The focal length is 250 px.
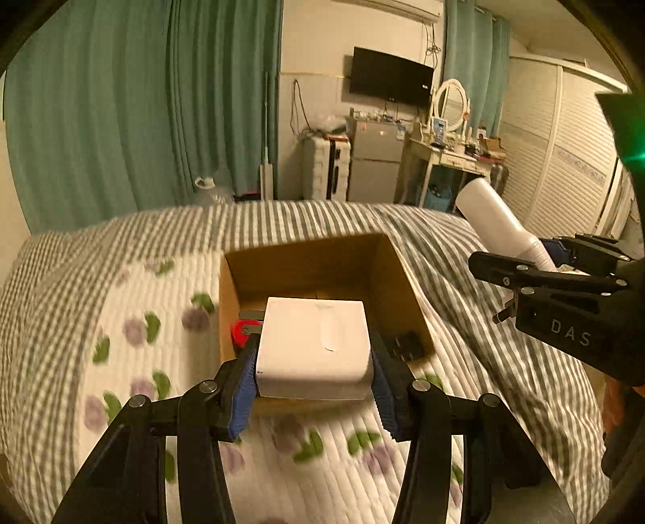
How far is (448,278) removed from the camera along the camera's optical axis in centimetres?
39.4

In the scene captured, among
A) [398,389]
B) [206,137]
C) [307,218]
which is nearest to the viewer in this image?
[398,389]

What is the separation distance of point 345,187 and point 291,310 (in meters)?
1.769

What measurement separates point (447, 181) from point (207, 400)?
2.558m

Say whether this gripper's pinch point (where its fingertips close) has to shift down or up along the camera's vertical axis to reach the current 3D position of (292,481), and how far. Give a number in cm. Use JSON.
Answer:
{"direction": "down", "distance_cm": 19.5}

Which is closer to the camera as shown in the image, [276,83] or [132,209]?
[132,209]

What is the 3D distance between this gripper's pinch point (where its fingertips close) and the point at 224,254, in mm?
202

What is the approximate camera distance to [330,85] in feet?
5.036

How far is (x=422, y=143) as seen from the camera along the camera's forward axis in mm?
1643

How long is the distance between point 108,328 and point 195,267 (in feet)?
0.622

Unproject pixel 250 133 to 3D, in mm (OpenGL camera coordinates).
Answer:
(-519, 1192, -1780)

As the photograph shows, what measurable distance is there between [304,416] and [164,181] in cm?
198.0

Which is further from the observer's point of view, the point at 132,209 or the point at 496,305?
the point at 132,209

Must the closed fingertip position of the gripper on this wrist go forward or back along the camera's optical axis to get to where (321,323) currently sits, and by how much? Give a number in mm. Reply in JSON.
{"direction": "back", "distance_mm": 21}

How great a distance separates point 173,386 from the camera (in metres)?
0.265

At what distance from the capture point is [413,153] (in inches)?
70.11

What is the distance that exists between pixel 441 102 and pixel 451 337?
2.214 meters

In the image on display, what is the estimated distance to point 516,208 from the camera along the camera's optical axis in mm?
1715

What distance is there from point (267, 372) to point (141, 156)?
1755 millimetres

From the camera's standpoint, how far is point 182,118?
1.538 m

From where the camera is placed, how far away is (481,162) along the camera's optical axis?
1.574m

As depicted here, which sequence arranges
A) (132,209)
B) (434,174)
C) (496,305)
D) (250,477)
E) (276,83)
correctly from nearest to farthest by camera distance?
(250,477) → (496,305) → (132,209) → (276,83) → (434,174)

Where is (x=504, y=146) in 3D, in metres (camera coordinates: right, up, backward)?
(1.896, 1.273, -1.636)

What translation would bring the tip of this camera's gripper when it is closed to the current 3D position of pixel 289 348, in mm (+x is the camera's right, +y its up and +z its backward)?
(-9, 5, 32)

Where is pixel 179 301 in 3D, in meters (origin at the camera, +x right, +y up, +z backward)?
(-0.212, -0.040, -0.354)

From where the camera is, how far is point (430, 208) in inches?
73.33
